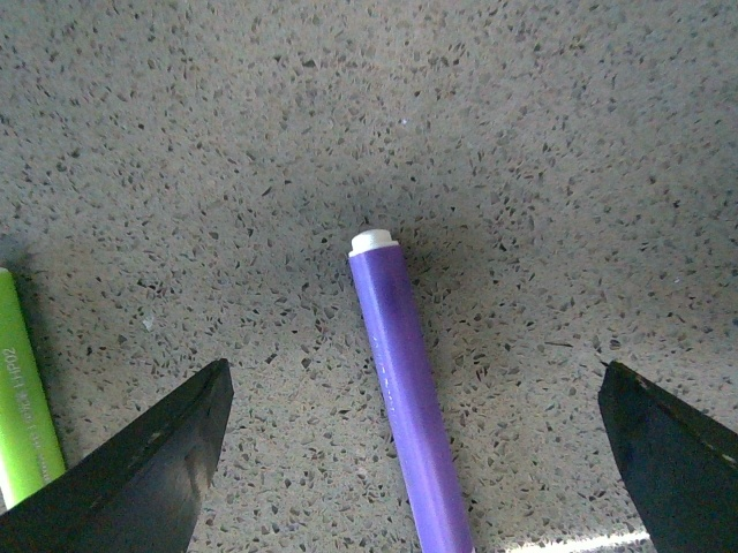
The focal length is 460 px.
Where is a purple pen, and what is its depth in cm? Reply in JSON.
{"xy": [377, 264], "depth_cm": 13.1}
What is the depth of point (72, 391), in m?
0.147
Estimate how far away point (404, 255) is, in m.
0.144
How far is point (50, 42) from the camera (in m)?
0.154
